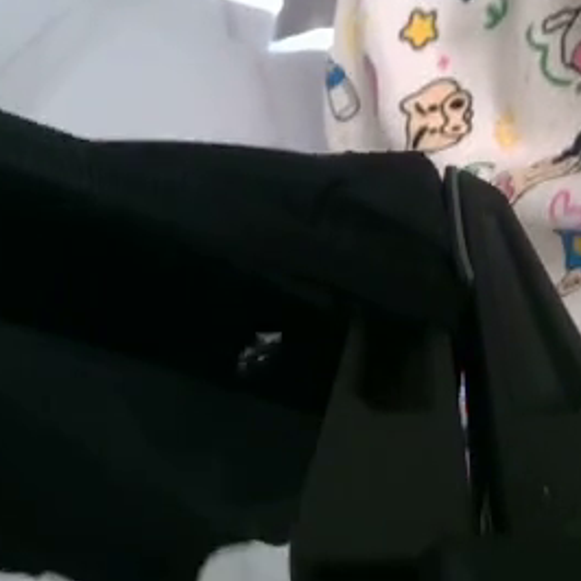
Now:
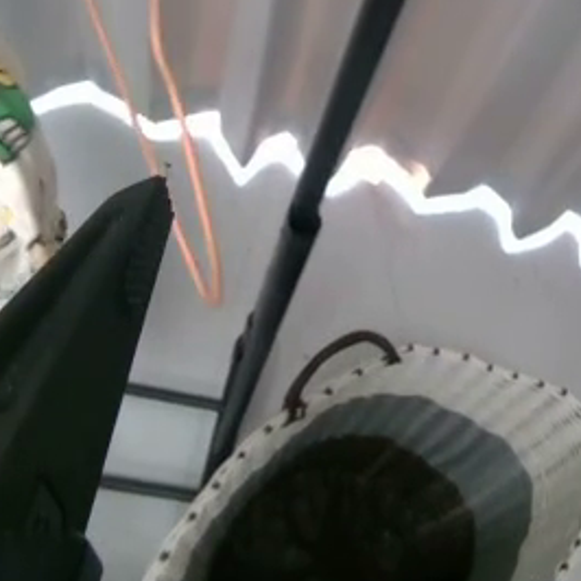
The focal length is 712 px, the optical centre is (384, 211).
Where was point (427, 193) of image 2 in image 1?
out of view
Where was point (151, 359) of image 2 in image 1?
hidden
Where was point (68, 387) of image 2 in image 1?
on the gripper
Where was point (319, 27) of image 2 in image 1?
out of view
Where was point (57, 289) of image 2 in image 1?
on the gripper
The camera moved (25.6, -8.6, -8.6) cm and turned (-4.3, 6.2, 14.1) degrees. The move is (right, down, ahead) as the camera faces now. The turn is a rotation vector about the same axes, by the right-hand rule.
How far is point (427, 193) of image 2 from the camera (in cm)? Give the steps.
Match in image 1: out of view, so can't triangulate
Depth by eye: about 149.8 cm
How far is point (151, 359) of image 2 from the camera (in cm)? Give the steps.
Match in image 1: hidden, so can't triangulate
Depth by eye: about 118.1 cm
